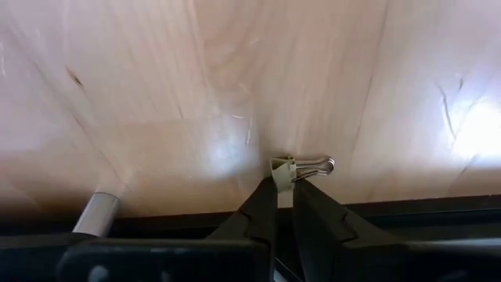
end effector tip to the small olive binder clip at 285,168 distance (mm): 16
